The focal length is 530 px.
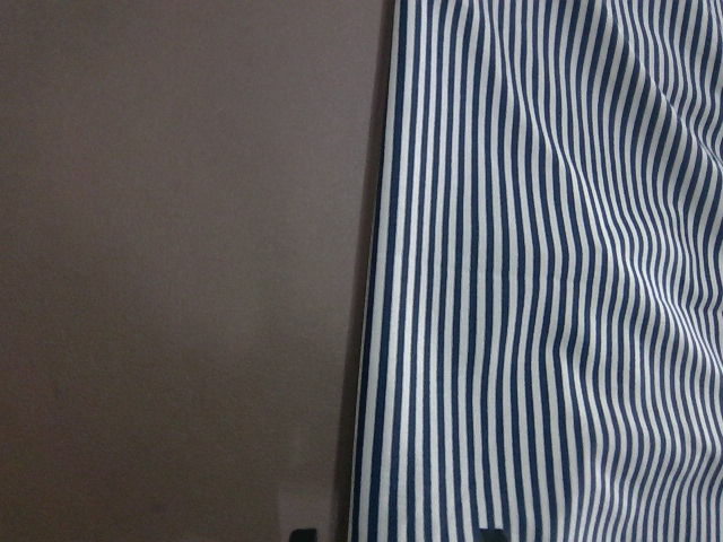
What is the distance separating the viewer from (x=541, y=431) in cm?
19.8

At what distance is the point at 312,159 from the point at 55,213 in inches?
3.25

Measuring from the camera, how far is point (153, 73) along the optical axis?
17.0cm

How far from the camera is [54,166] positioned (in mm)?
155

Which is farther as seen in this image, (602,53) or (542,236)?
(602,53)

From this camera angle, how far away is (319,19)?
0.647ft

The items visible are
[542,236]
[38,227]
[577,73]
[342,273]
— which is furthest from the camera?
[577,73]

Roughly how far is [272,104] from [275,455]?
0.388 feet

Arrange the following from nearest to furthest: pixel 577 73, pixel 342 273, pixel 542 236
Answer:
pixel 342 273 < pixel 542 236 < pixel 577 73

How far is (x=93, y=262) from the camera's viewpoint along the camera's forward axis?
0.508 feet

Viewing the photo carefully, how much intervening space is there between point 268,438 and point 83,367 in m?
0.058

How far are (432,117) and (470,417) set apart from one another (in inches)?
4.49

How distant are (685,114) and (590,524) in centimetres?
20.6

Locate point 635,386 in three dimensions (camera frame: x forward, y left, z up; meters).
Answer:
(0.215, -0.112, -0.046)

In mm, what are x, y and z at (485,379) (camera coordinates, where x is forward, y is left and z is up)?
(194, -45, -39)

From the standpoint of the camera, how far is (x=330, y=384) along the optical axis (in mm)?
176

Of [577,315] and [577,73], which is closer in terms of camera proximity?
[577,315]

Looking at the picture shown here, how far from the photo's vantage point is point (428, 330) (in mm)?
189

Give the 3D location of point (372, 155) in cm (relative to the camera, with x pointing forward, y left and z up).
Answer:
(19.6, -0.4, 4.4)

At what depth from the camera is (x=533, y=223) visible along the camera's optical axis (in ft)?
0.695

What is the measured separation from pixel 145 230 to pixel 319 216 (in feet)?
0.186

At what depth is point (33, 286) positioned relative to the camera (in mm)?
148
